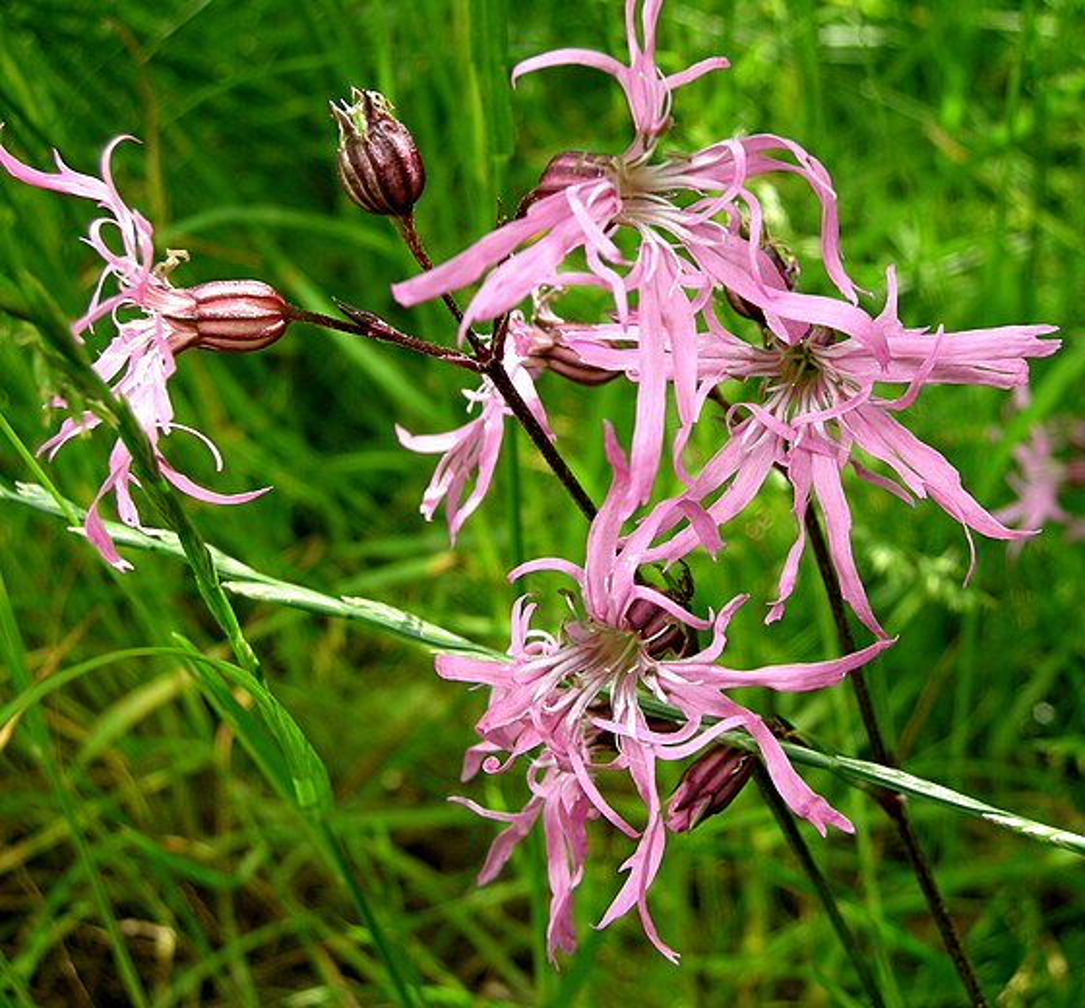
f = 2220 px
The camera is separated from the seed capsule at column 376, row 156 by 16.1cm.
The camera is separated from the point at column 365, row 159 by 16.0cm.
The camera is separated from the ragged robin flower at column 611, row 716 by 16.7cm.
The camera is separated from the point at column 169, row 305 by 16.6cm.
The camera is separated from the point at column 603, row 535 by 16.0cm.
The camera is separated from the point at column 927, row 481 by 16.1cm.
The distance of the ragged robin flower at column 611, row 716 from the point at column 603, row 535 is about 1.5cm.
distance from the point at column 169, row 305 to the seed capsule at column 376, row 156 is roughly 2.0cm
